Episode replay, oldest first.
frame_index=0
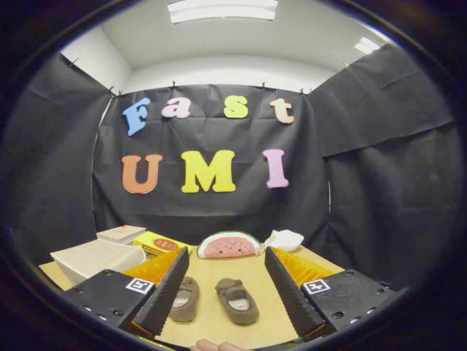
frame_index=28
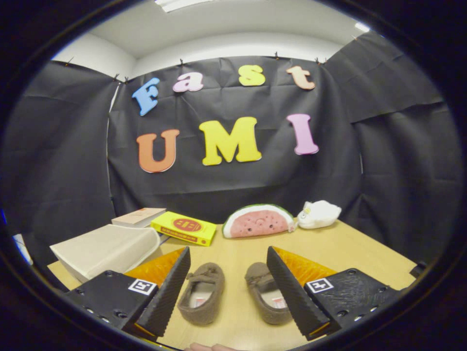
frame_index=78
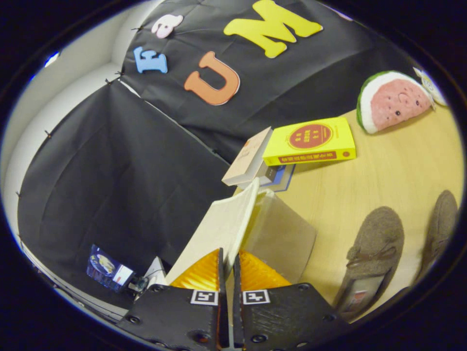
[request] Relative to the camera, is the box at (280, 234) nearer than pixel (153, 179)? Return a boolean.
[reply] True
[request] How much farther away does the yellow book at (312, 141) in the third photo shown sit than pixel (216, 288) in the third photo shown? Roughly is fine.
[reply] Roughly 13 inches.
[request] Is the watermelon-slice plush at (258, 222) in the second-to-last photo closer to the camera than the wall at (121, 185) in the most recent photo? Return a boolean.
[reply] True
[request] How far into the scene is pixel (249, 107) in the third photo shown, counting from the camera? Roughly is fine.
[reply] Roughly 29 inches.
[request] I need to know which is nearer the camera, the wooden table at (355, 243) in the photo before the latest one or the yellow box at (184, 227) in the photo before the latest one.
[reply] The wooden table.
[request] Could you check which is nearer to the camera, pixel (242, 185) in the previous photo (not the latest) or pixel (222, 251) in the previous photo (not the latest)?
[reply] Pixel (222, 251) in the previous photo (not the latest).
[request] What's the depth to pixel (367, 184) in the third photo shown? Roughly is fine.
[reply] Roughly 9 inches.
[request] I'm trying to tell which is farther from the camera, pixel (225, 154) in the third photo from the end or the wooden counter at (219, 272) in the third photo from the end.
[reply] Pixel (225, 154) in the third photo from the end.
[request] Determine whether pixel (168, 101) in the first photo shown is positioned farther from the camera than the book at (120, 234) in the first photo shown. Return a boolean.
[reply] True
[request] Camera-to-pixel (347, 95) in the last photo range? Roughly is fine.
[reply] Roughly 17 inches.
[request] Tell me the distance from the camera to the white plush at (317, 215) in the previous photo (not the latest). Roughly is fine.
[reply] Roughly 22 inches.
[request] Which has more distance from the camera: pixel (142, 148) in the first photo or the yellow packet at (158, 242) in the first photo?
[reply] Pixel (142, 148) in the first photo.
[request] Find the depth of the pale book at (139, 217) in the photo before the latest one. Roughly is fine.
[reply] Roughly 23 inches.
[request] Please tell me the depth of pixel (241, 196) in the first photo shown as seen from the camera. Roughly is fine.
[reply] Roughly 39 inches.
